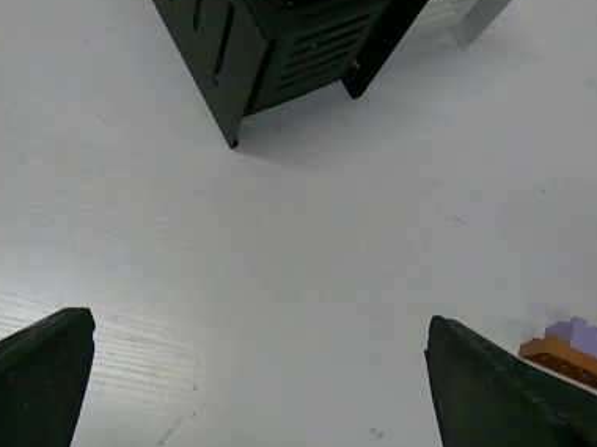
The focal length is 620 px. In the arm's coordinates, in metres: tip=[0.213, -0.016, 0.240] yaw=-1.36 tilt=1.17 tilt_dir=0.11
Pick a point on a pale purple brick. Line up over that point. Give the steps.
Pale purple brick: pixel (589, 339)
Where the gripper would land: (180, 390)
Error right in the image ≈ 0.263 m
Error up in the image ≈ 0.037 m
Image right, in the arm's axes = (cos(yaw), sin(yaw)) = (cos(-1.36), sin(-1.36)) = (0.209, -0.978)
Image up, in the arm's axes = (-sin(yaw), cos(yaw)) = (0.978, 0.209)
Move = error right × image right + error up × image up = 0.263 × (0.209, -0.978) + 0.037 × (0.978, 0.209) = (0.091, -0.249) m
Goal = tip + move = (0.213, -0.016) + (0.091, -0.249) = (0.304, -0.265) m
Distance to move = √(0.091² + (-0.249)²) = 0.265 m
Lined up already (within 0.02 m)? 0.265 ≥ 0.02, so no
